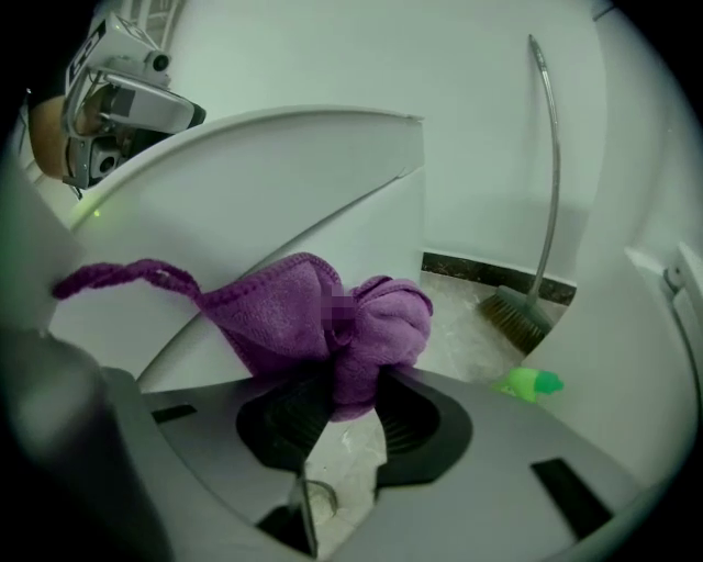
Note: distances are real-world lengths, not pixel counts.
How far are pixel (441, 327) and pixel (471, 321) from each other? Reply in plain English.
distance from pixel (441, 327) to pixel (471, 321) is roughly 10.7 centimetres
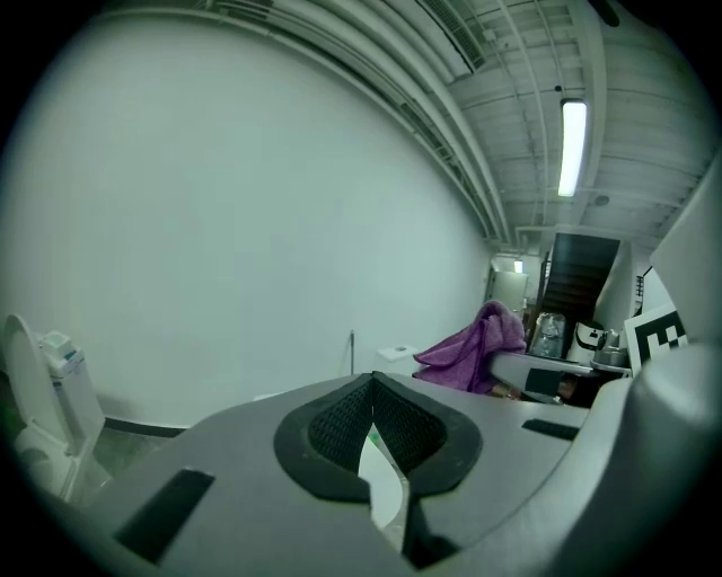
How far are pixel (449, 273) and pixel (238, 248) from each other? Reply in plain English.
distance from pixel (449, 273) to pixel (238, 248) is roughly 217.4 centimetres
